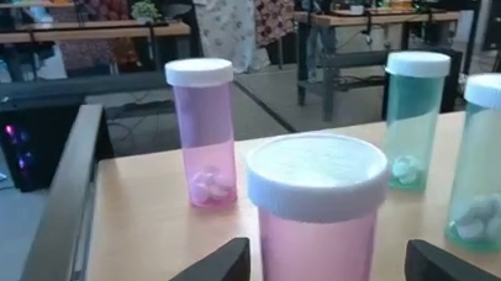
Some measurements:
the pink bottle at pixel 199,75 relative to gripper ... Left by 1.9 inches, then up by 1.7 inches, then forward by 2.5 inches
